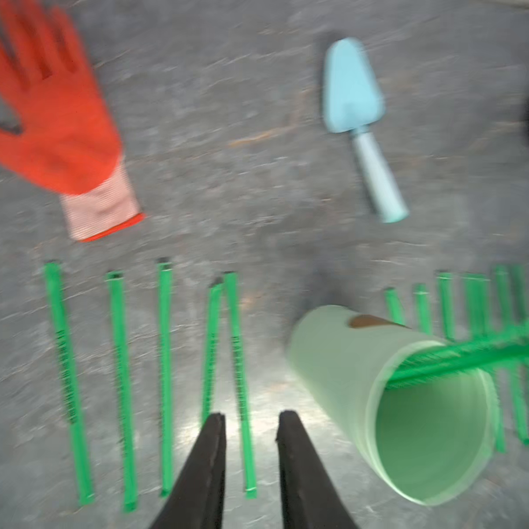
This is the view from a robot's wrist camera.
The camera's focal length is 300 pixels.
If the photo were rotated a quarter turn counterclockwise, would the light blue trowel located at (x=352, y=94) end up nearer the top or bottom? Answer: top
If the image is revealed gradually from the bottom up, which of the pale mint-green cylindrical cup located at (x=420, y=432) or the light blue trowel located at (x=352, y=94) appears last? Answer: the light blue trowel
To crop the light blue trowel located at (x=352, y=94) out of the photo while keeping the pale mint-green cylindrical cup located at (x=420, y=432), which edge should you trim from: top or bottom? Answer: top
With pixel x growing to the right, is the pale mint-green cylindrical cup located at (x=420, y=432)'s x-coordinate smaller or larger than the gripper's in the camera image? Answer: larger
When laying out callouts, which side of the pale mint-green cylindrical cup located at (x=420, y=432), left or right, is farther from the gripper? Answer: right
